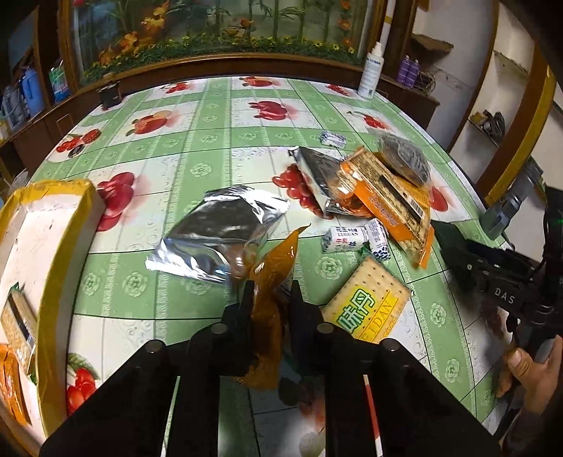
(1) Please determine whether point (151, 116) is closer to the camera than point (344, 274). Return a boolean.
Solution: false
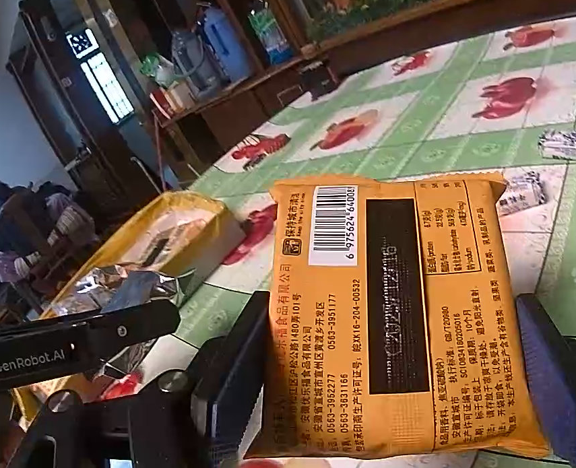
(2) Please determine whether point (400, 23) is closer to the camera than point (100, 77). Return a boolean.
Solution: true
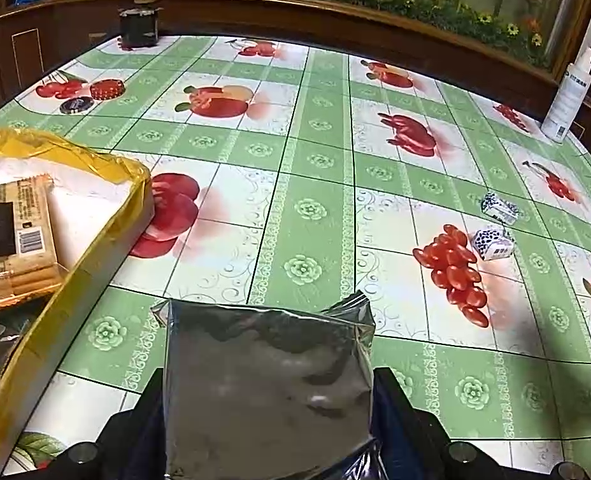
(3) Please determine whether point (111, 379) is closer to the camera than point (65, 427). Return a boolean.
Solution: false
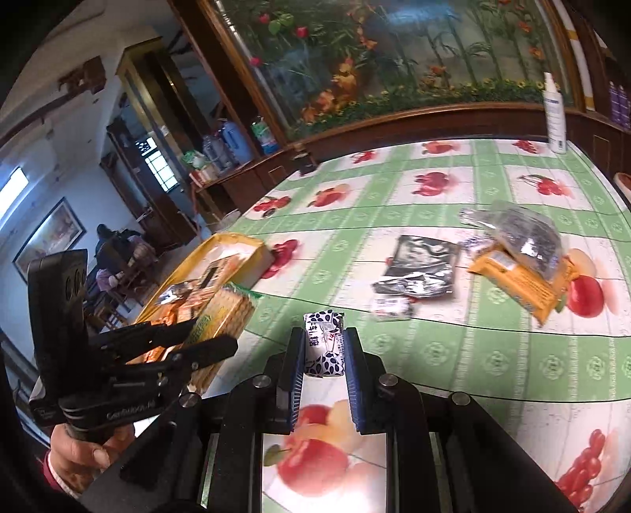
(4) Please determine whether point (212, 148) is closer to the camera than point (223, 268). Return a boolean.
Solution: false
